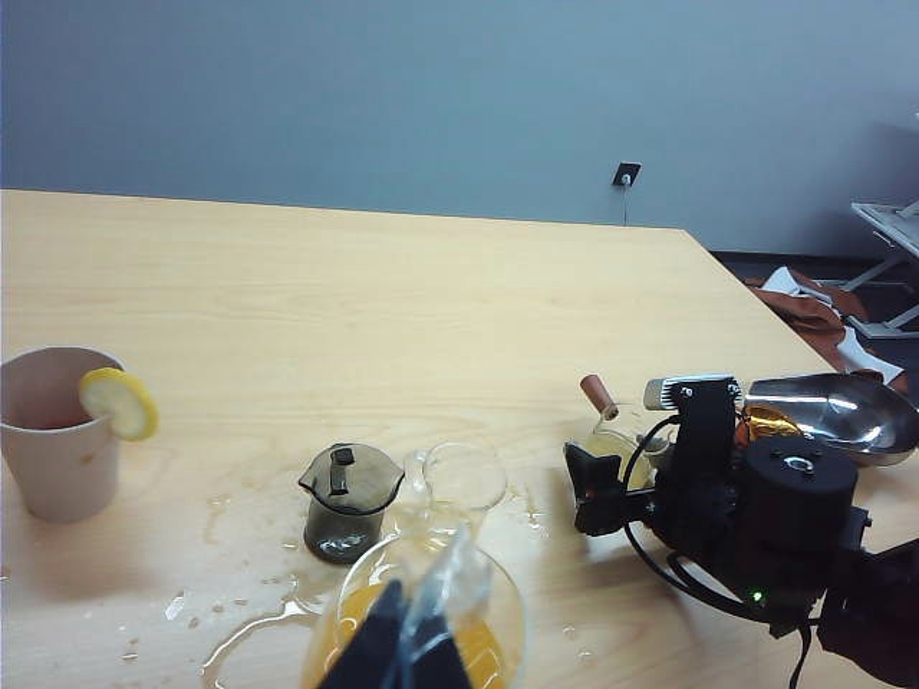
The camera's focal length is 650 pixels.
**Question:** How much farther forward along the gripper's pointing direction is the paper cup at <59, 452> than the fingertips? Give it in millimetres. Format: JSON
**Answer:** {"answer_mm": 226}

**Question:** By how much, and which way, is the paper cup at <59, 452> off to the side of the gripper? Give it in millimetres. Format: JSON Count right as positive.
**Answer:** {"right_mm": -224}

